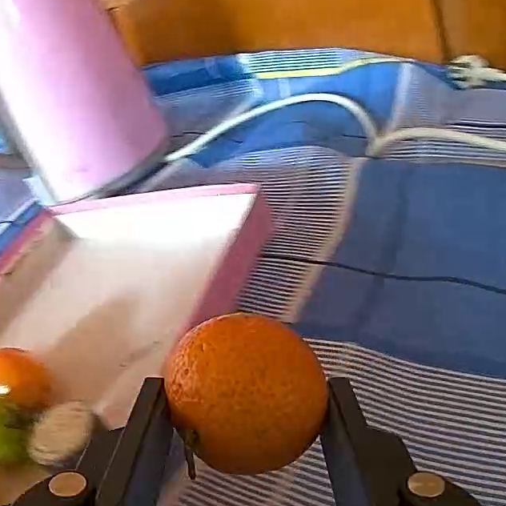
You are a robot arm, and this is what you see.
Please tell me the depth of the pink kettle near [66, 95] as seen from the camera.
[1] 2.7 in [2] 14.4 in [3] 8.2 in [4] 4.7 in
[2] 14.4 in

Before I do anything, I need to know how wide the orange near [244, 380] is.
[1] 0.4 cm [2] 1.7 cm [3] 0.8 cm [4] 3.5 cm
[4] 3.5 cm

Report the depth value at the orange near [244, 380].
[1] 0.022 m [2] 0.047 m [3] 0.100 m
[3] 0.100 m

